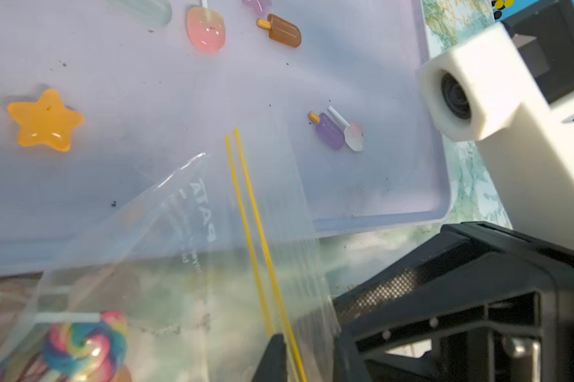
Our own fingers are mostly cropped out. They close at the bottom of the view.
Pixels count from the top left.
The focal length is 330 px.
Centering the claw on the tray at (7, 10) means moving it 11.4 cm to the left and 8.0 cm up.
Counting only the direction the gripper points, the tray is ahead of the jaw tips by 7.5 cm.
